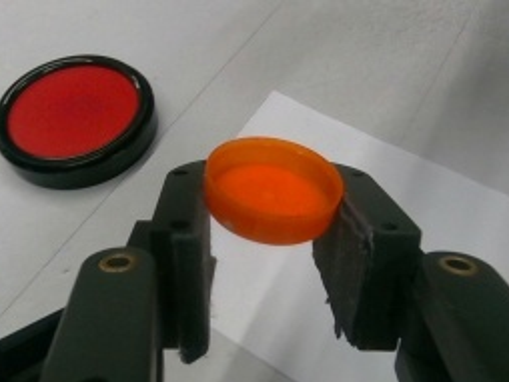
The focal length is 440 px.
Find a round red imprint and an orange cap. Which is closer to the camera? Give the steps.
Round red imprint: pixel (73, 111), depth ≈ 18.1 cm
Orange cap: pixel (273, 215), depth ≈ 7.0 cm
Compare the depths: 7.0 < 18.1
Answer: orange cap
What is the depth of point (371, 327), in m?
0.080
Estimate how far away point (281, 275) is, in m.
0.153
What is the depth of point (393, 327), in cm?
8.0
